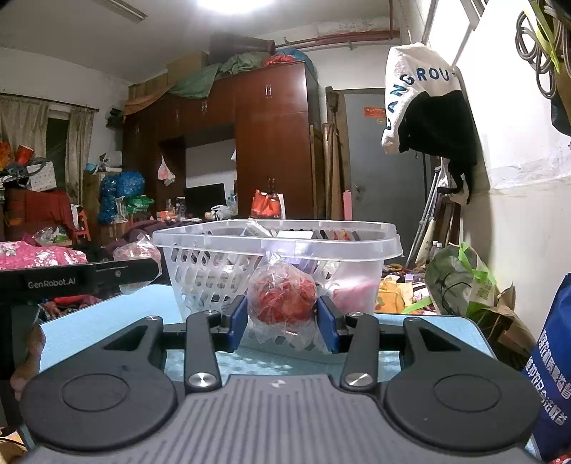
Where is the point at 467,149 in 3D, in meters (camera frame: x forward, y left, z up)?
(0.938, -0.830, 0.397)

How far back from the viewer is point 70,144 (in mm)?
2612

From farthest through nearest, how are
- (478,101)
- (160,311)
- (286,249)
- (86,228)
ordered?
(86,228) > (478,101) > (160,311) > (286,249)

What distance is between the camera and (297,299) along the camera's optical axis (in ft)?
0.416

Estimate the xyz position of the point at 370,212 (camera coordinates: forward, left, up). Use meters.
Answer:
(2.528, -0.867, 0.252)

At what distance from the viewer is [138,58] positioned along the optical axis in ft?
8.942

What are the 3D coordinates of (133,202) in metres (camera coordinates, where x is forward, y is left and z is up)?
(2.797, 1.781, 0.418)

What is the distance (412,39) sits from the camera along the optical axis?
164.4cm

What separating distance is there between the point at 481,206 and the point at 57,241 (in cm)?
350.4

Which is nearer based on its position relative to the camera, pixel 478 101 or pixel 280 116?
pixel 478 101

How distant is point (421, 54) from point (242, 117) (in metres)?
1.911

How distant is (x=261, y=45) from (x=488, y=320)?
319.8cm

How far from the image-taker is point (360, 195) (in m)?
2.538

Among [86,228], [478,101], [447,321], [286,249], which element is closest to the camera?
[286,249]

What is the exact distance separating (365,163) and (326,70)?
4.197ft

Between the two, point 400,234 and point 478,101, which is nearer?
point 478,101

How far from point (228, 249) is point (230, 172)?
3056 mm

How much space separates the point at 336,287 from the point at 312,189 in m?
2.204

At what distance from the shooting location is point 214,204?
3007mm

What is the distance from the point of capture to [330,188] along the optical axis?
2621 millimetres

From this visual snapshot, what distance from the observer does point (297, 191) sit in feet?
7.918

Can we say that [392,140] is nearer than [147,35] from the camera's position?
Yes

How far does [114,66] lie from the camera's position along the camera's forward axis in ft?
9.030
